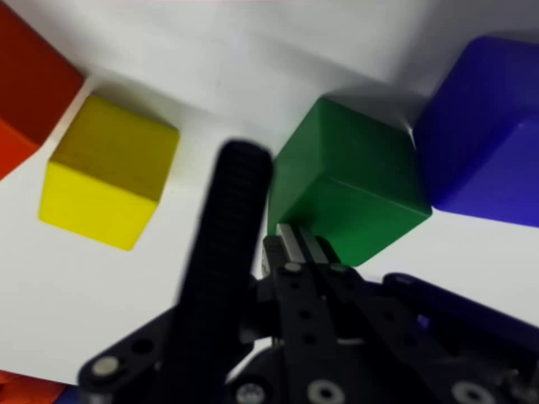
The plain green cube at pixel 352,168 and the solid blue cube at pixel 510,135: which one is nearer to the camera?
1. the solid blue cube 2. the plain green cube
1

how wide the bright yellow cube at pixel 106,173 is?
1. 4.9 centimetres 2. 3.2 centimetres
1

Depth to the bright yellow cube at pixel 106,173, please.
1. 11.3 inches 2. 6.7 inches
2

